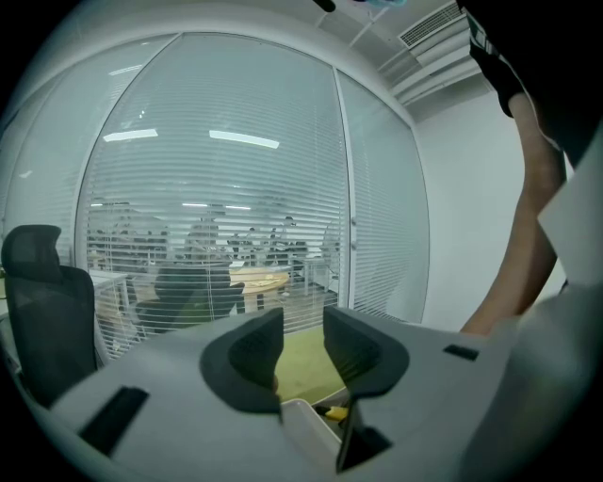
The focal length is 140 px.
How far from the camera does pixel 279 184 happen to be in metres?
0.47

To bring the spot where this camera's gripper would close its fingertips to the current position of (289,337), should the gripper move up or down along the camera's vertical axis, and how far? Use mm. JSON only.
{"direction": "down", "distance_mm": 302}

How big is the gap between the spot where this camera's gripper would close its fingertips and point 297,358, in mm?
377

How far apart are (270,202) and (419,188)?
1.28 meters

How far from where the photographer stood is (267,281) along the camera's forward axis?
0.46 metres

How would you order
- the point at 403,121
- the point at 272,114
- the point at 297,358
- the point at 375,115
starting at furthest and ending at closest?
the point at 403,121 > the point at 375,115 > the point at 272,114 > the point at 297,358

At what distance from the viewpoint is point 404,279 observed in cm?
82.8

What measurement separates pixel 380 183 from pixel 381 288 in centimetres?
59.0

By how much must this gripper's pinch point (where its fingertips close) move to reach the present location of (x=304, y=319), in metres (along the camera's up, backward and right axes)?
(-0.265, -0.408, 0.000)

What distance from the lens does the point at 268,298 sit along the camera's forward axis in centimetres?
46.1

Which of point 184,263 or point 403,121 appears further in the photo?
point 403,121

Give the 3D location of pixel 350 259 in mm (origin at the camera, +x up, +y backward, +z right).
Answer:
(-87, -592, 203)

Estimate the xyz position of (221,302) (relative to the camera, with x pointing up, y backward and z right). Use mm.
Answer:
(-203, -396, -258)

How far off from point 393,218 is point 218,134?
3.092ft

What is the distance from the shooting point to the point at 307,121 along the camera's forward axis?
523mm

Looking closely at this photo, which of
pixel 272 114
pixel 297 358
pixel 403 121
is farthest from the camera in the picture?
pixel 403 121

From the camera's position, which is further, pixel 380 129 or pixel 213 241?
pixel 380 129

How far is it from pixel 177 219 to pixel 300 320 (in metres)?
0.55

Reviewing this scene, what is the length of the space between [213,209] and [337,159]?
54.4cm

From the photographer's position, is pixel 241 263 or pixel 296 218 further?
pixel 296 218

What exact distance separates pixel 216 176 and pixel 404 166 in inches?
47.88

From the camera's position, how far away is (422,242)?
3.187 feet

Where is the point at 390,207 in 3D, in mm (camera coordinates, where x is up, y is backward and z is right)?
(187, -750, 516)

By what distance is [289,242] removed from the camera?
49.1cm

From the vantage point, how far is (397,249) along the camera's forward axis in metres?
0.78

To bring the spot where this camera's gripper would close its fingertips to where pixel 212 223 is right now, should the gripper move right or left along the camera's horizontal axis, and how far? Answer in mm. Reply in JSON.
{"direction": "left", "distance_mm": 280}

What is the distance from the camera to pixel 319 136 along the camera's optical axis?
547 millimetres
